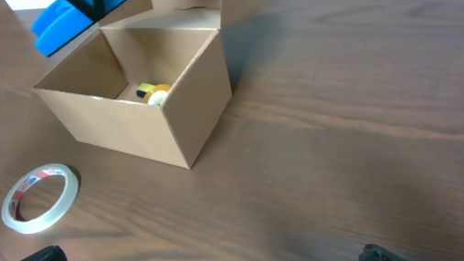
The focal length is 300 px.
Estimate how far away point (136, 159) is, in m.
0.379
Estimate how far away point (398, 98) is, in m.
0.345
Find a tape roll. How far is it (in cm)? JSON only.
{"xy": [35, 225], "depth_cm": 34.3}
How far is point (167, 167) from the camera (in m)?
0.359
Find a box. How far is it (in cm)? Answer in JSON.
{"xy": [156, 47], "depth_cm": 40.1}
